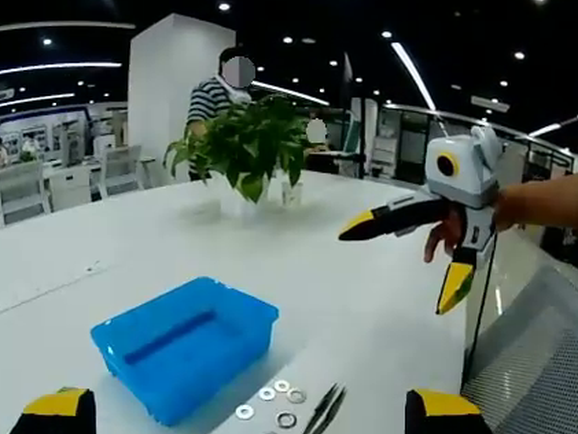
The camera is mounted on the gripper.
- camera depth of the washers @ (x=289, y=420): 211 mm
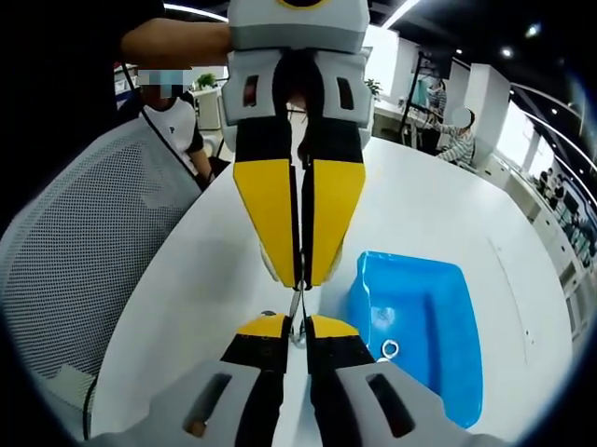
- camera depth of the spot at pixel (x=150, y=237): 210 mm
